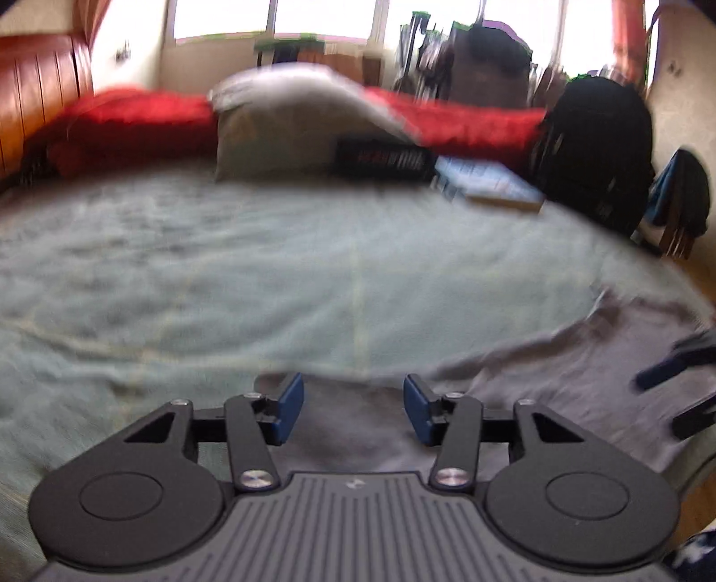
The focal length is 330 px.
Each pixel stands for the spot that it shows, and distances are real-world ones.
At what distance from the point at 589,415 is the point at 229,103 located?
33.83 inches

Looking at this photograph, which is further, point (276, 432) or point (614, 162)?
point (614, 162)

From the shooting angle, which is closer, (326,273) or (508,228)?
(326,273)

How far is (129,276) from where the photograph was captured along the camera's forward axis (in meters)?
0.28

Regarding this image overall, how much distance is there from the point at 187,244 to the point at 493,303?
342 mm

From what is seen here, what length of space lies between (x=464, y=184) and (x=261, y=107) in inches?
17.92

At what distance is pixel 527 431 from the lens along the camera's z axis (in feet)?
0.24

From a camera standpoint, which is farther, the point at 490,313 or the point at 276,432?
the point at 490,313

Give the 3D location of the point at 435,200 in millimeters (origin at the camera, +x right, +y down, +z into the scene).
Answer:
(144, -183, 571)

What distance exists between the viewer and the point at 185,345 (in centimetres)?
22.6

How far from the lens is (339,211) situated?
479 mm

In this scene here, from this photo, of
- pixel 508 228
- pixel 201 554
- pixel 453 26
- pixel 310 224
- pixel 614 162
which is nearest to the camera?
pixel 201 554

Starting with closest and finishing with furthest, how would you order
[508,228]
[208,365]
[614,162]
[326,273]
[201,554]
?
[201,554] → [208,365] → [326,273] → [508,228] → [614,162]

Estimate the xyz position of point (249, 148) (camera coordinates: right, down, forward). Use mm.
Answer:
(-203, -296, 572)

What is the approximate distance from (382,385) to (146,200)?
493mm

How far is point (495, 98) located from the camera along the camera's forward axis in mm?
1618

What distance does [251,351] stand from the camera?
0.23 m

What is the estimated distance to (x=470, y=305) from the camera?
311 mm

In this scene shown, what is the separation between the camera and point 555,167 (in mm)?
689

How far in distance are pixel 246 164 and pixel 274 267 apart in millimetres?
358

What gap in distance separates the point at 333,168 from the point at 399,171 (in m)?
0.13

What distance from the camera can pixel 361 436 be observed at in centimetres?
18.3

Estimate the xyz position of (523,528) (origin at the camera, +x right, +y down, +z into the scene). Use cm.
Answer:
(2.8, 3.8, 4.1)
